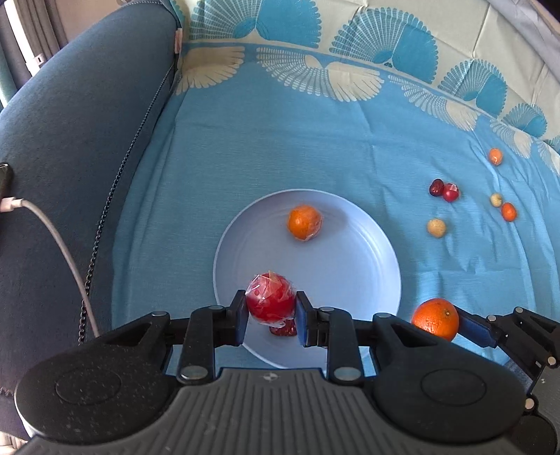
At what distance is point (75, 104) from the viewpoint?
19.1 centimetres

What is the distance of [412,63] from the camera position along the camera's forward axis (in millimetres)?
451

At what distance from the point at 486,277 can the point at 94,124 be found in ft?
1.838

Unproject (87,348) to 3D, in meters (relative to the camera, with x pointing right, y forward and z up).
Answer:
(-0.057, 0.059, -0.035)

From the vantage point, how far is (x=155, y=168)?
1.025 ft

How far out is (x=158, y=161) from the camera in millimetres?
319

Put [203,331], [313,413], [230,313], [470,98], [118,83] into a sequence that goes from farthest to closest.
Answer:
[470,98]
[118,83]
[230,313]
[203,331]
[313,413]

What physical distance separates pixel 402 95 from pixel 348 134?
0.227m

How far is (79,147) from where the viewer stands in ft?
0.643

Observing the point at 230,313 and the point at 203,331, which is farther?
the point at 230,313

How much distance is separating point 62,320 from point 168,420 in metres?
0.198

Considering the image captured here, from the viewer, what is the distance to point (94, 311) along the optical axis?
19.9 centimetres

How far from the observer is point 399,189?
353 millimetres

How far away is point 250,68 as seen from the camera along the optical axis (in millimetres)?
444

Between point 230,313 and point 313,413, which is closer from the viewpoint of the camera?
point 313,413

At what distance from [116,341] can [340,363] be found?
2.82 inches

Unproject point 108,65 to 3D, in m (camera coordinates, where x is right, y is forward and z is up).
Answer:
(-0.211, 0.232, 0.216)

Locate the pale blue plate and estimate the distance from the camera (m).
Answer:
[350,266], 0.285 m
